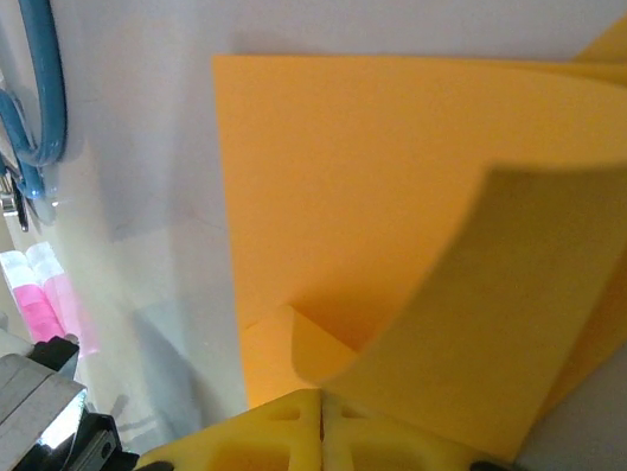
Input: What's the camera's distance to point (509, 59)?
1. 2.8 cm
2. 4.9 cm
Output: 2
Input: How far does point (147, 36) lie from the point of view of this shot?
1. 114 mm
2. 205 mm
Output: 1
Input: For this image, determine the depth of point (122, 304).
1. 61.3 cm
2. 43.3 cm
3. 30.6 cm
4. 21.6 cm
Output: 4
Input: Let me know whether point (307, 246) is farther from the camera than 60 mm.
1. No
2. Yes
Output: 2
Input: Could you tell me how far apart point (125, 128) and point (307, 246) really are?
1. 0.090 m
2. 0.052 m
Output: 1
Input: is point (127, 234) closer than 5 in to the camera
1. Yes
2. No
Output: 2
